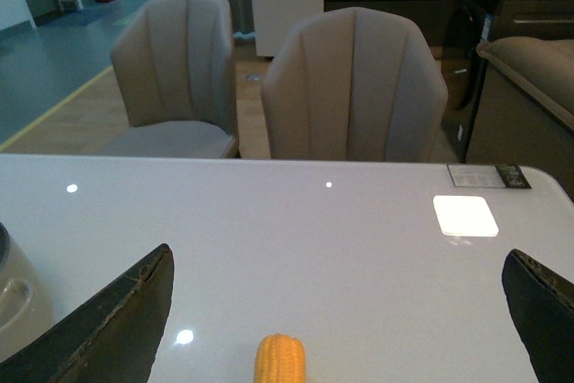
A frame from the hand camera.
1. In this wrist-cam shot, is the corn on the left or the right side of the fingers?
Pretty sure it's left.
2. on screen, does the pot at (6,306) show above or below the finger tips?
The pot at (6,306) appears below the finger tips in the image.
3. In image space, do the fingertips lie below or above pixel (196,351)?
In the picture, the fingertips are above pixel (196,351).
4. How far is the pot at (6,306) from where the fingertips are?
That's about 0.413 m.
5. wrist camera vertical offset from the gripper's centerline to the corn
Offset is 0.262 m down.
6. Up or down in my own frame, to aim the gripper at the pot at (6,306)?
Shift down.
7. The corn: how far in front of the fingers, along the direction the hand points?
0.139 m or so.
